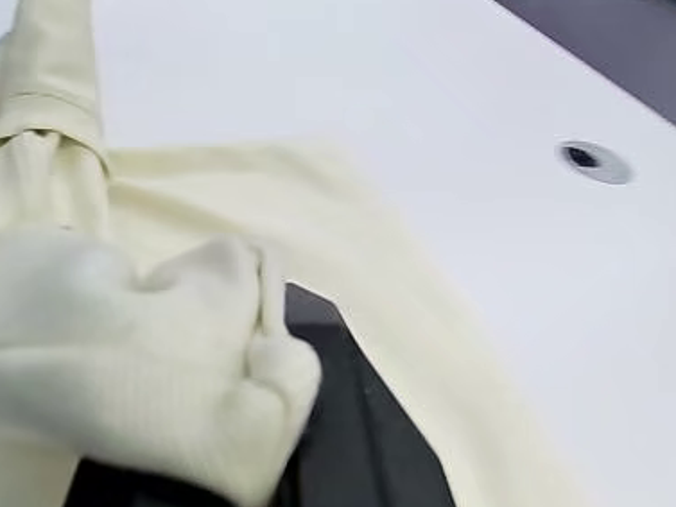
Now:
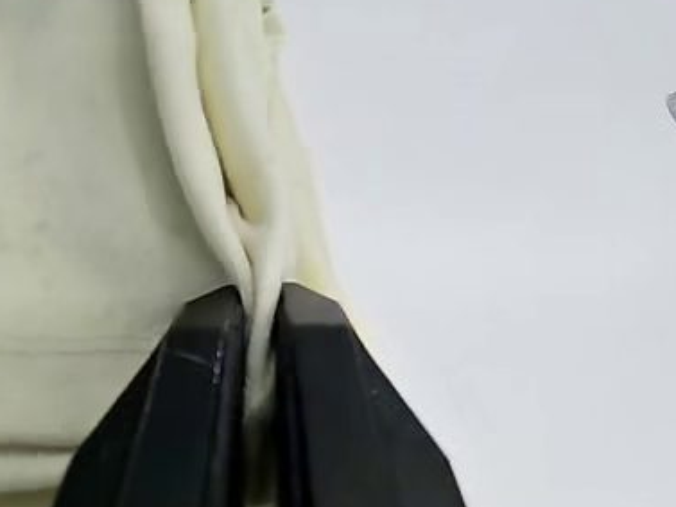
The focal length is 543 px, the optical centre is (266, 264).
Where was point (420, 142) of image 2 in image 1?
[376, 212]
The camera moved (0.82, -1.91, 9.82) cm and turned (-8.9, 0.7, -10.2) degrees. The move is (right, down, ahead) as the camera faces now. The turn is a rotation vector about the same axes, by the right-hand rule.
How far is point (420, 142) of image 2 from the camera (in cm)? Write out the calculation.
Match in image 1: (376, 212)
Lens distortion: small
Without the rotation = (376, 212) rotated by (8.9, -0.7, 10.2) degrees = (387, 146)
Disparity in x = 387 - 420 = -33 px
Pixels from centre = 387 - 266 = 121 px
Depth = (focal length * move right - pixels from centre * move ahead) / disparity = (543 * 0.82 - 121 * 9.82) / (-33) = (445.26 - 1188.22) / (-33) = -742.96 / (-33) = 22.5 cm
